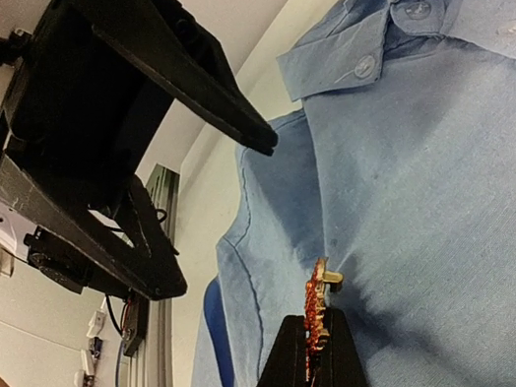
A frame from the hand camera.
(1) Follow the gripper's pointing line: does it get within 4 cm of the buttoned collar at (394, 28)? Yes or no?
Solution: no
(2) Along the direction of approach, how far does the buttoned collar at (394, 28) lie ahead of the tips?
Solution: 11.5 cm along the approach axis.
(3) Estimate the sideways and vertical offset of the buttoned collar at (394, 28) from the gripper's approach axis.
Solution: Shift 4.7 cm to the right and 7.6 cm up.
